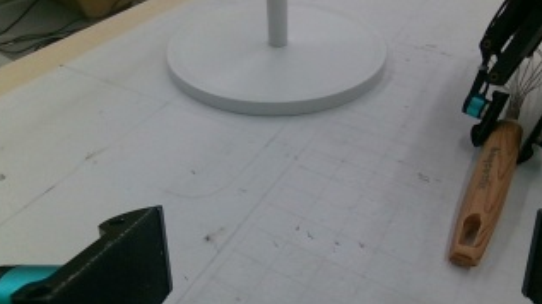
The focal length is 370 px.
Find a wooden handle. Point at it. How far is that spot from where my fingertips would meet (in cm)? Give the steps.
Where the fingertips would meet: at (341, 226), depth ~ 11.4 cm
Wooden handle: at (486, 190), depth ~ 22.1 cm
Forward = object depth - fingertip depth = 22.1 - 11.4 = 10.7 cm
Right of the fingertips ~ 9.6 cm
Down from the fingertips ~ -1.4 cm
Total distance = sqrt(forward**2 + right**2 + down**2) = sqrt(10.7**2 + 9.6**2 + (-1.4)**2) = 14.4 cm
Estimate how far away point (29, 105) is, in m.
0.302
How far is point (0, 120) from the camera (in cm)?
28.7
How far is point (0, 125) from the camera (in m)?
0.283
